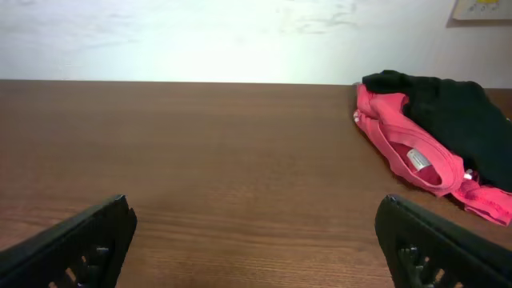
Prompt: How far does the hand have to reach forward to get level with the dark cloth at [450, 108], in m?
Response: 0.274 meters.

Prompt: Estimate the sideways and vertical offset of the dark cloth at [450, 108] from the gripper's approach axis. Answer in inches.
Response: Right 10.7 inches, then down 1.3 inches.

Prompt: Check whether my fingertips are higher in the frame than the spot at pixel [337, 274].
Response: Yes.

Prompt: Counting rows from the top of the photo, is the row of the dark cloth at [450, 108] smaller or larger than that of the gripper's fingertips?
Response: Smaller.

